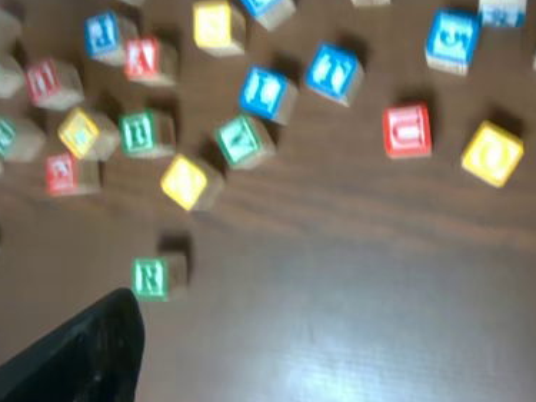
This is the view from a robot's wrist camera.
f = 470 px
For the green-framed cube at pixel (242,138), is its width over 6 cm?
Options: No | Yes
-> No
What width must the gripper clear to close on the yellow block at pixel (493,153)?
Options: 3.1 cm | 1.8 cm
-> 3.1 cm
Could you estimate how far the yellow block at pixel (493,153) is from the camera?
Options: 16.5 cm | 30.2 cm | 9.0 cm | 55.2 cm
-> 30.2 cm
